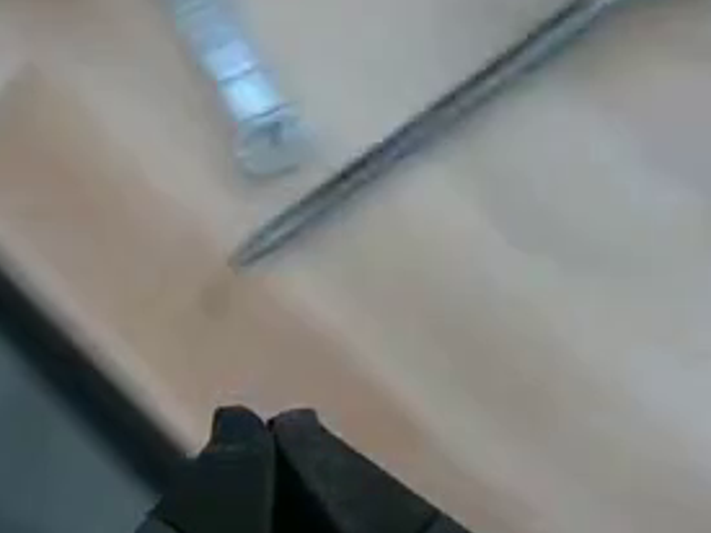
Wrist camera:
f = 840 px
Query: For this photo, is point 65,179 or point 249,454 closer to the camera?
Result: The nearer one is point 249,454.
Query: Give me the depth of point 699,45. Answer in mm.
Result: It's about 222 millimetres away.
Query: In this picture, how far from the camera is point 314,376 (mm)?
Result: I'd estimate 236 millimetres.
Query: Estimate depth: point 611,301. Answer in mm.
Result: Its depth is about 226 millimetres.
Query: Need depth of point 673,164 from the camera. Answer in mm.
Result: I'd say 223 millimetres.
Query: Estimate, in the real 3D scene, the distance from point 218,146 to point 65,179. Answer in mm.
Result: Approximately 49 millimetres.
Query: How far off is point 218,146 from whoever took this picture (mm)?
Result: About 237 millimetres.
